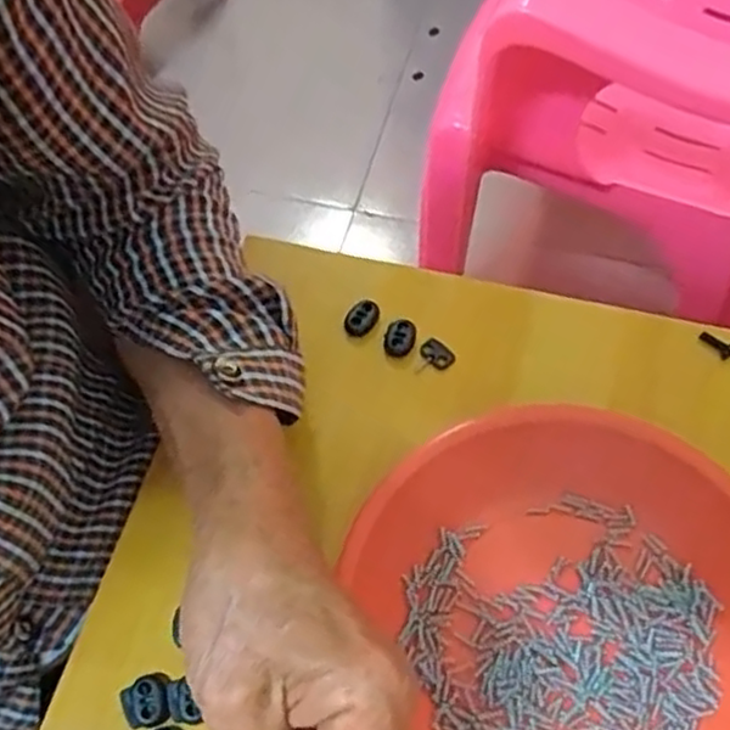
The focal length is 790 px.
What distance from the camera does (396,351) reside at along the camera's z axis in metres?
0.420

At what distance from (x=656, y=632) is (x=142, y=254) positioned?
0.927ft

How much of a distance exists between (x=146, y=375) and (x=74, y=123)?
4.15 inches

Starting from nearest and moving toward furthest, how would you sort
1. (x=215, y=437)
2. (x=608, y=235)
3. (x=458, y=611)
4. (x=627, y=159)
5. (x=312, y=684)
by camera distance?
(x=312, y=684) < (x=215, y=437) < (x=458, y=611) < (x=627, y=159) < (x=608, y=235)

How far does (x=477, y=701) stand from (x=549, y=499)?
0.326 ft

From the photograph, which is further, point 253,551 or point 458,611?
point 458,611

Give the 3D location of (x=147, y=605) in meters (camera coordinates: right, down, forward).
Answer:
(-0.099, 0.110, 0.354)

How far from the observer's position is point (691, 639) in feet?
1.091

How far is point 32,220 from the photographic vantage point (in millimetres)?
368

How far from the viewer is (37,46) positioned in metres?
0.275

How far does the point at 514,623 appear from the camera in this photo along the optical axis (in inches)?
13.45

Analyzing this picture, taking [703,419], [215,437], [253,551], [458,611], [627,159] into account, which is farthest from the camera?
[627,159]

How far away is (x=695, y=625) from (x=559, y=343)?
0.508 feet

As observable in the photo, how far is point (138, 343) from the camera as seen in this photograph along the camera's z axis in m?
0.358

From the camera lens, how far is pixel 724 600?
336 mm

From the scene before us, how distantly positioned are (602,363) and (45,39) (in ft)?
0.943

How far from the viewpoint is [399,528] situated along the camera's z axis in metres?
0.360

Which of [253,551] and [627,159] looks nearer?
[253,551]

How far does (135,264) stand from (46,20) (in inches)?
4.43

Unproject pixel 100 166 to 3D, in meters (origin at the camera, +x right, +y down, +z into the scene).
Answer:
(-0.103, -0.076, 0.321)

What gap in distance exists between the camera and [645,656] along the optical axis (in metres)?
0.329

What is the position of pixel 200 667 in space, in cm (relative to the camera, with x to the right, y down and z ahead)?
(-5.2, 9.7, 24.6)

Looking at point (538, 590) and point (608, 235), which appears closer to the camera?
point (538, 590)
